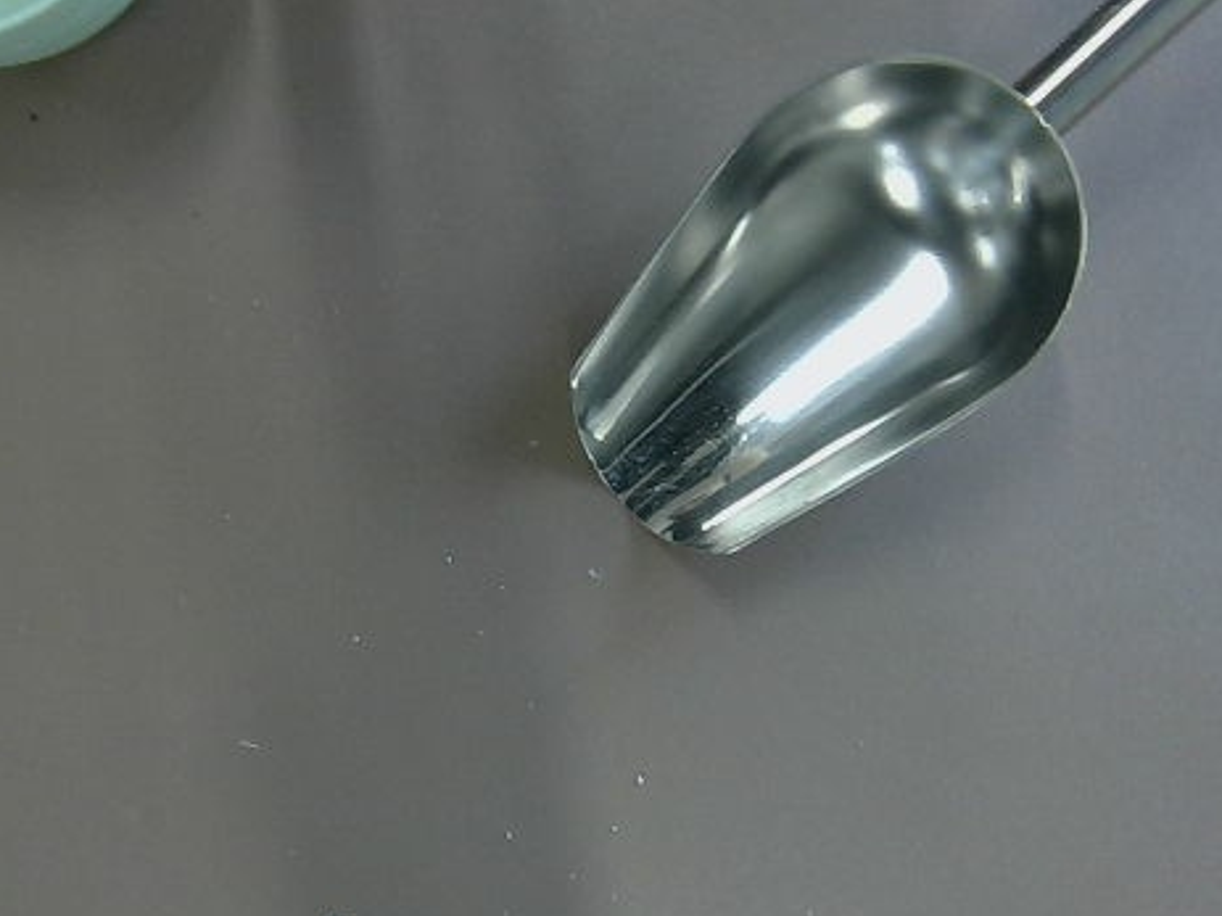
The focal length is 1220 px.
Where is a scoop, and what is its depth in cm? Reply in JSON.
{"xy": [874, 262], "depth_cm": 33.0}
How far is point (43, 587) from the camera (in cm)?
38.7
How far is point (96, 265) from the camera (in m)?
0.390
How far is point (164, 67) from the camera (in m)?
0.390
